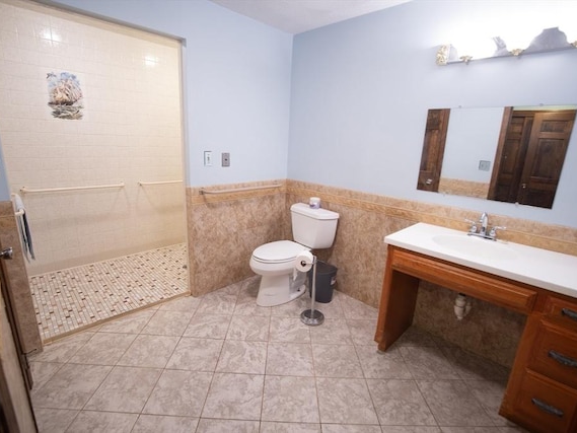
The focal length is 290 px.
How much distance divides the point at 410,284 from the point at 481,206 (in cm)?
70

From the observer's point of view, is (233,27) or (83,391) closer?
(83,391)

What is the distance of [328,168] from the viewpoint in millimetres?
2635

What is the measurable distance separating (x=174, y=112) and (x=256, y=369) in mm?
2913

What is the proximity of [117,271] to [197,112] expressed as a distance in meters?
1.90

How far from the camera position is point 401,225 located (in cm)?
221

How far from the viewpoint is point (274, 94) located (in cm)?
271

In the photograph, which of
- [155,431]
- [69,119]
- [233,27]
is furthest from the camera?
[69,119]

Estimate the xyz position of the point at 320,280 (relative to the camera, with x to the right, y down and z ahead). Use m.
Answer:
(0.28, 0.56, 2.51)

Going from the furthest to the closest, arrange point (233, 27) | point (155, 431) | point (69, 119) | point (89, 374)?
point (69, 119) → point (233, 27) → point (89, 374) → point (155, 431)

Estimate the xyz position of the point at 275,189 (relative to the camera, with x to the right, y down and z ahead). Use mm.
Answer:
(-132, -278, 2926)

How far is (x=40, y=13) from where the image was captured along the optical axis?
2395 mm

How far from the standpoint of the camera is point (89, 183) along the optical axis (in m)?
2.95

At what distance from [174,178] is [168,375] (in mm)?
2416

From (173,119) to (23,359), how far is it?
8.92ft

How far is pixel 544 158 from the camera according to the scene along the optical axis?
1.60 m

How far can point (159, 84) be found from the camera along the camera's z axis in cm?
321

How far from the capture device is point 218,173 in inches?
96.8

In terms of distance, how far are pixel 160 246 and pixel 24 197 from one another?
55.4 inches

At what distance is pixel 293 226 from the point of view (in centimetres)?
270

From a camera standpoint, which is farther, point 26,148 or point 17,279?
point 26,148

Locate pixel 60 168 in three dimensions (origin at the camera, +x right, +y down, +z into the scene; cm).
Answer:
(-218, -46, 276)

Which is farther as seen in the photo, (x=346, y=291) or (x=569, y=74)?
(x=346, y=291)
